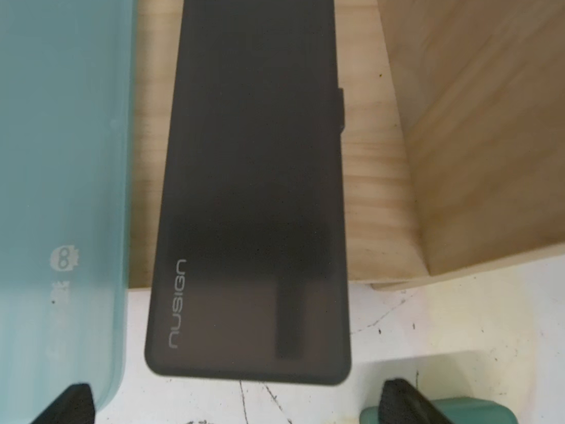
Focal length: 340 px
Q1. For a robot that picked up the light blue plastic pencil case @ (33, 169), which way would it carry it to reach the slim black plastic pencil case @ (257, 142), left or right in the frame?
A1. right

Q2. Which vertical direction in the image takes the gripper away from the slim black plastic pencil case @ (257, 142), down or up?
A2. down

